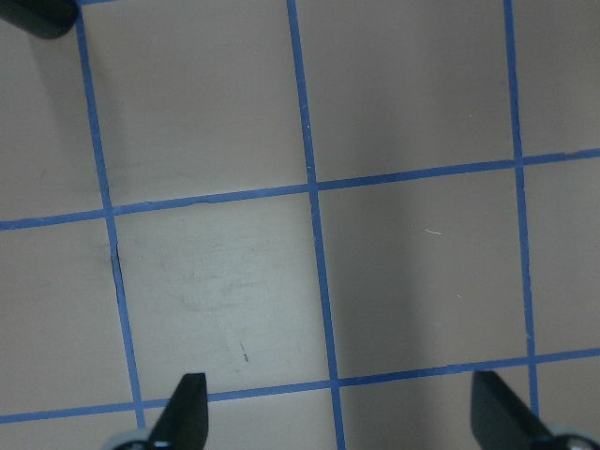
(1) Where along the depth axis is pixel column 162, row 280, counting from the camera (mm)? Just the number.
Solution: 517
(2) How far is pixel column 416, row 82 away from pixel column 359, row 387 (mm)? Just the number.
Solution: 368
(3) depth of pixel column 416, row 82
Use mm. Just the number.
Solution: 498
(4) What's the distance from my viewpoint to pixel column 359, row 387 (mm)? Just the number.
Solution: 530
